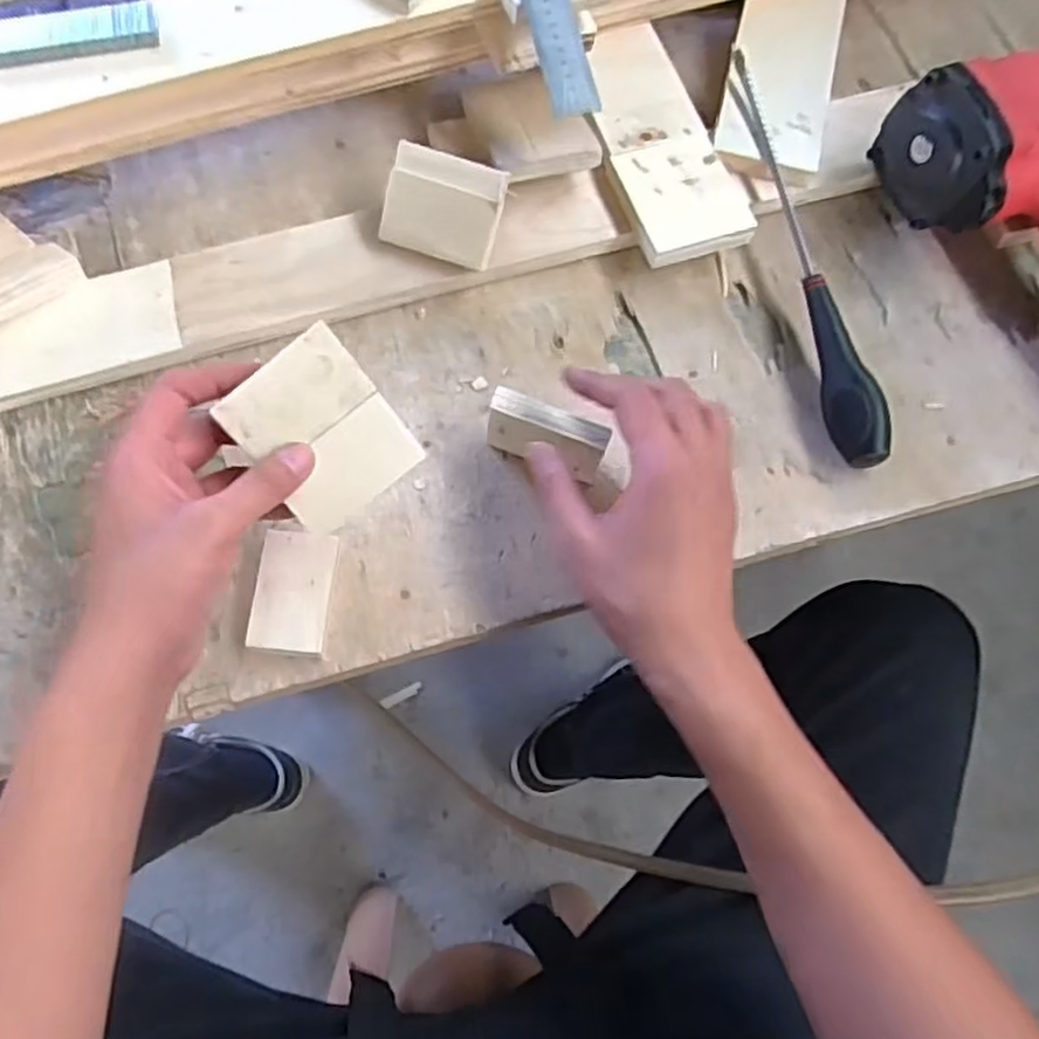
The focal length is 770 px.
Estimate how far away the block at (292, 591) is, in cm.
47.6
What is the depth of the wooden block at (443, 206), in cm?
51.7
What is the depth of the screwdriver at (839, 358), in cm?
52.5
